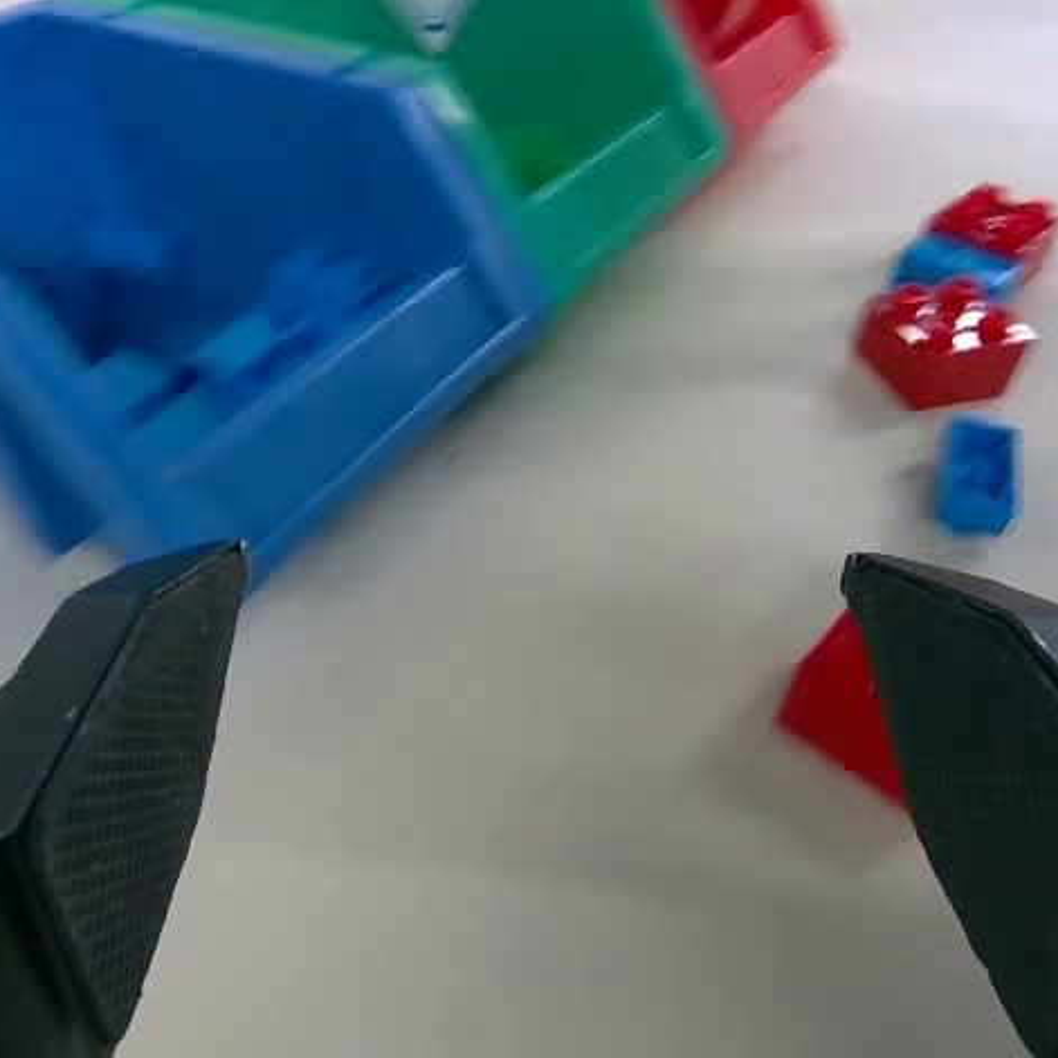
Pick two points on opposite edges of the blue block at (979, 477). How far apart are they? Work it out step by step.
Physical size ≈ 1.8 cm
Endpoints: (940, 477), (1016, 477)
Size in the image = 1016 - 940 = 76 px
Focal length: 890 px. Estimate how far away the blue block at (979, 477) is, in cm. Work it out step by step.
Depth = focal length · physical size / size in the image = 890 · 1.8 / 76 = 21.1 cm
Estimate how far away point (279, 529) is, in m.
0.174
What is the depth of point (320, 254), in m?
0.234
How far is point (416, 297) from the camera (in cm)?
20.1
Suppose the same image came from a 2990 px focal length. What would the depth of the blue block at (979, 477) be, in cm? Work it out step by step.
Depth = focal length · physical size / size in the image = 2990 · 1.8 / 76 = 70.8 cm
